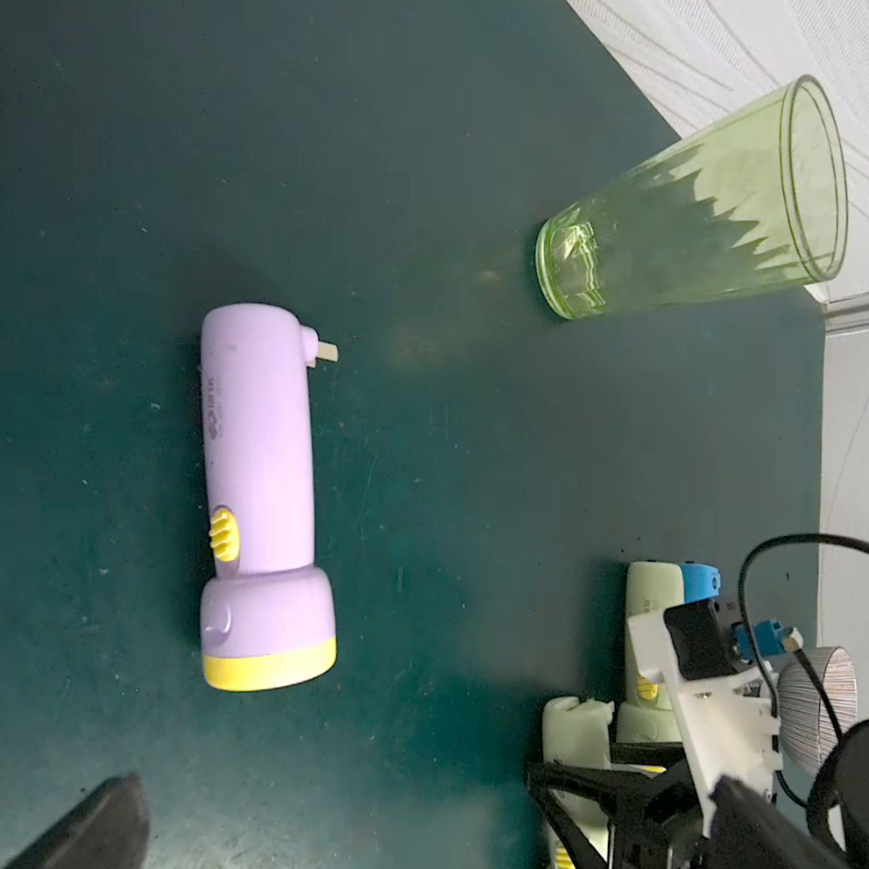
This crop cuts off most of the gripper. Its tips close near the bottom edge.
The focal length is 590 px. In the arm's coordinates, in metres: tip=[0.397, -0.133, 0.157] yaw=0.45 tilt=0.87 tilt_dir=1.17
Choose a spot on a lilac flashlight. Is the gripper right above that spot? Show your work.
Lilac flashlight: at (265, 608)
Spot straight below the gripper: (148, 660)
Gap right in the image ≈ 0.023 m
Gap up in the image ≈ 0.019 m
Image right, in the arm's axes = (cos(yaw), sin(yaw)) = (cos(0.45), sin(0.45)) = (0.900, 0.435)
Image up, in the arm's axes = (-sin(yaw), cos(yaw)) = (-0.435, 0.900)
Move = gap right × image right + gap up × image up = 0.023 × (0.900, 0.435) + 0.019 × (-0.435, 0.900) = (0.012, 0.027) m
New position = tip + move = (0.397, -0.133) + (0.012, 0.027) = (0.409, -0.106) m
Length of the move = √(0.012² + 0.027²) = 0.030 m
Lined up (within 0.02 m)? 0.030 ≥ 0.02, so no
